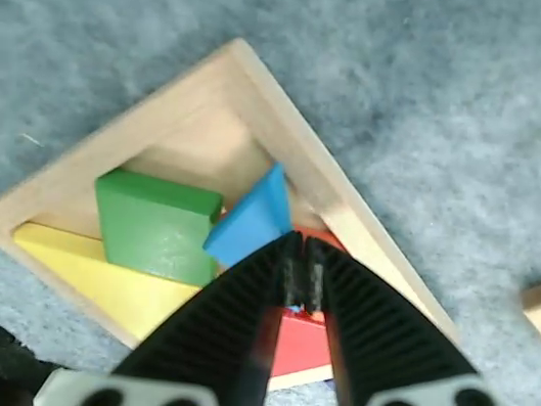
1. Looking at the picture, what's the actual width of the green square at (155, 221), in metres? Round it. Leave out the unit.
0.03
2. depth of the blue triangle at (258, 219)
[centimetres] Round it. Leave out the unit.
12
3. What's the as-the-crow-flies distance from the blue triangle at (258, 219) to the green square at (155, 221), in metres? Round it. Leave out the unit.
0.03
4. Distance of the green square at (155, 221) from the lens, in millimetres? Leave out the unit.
136
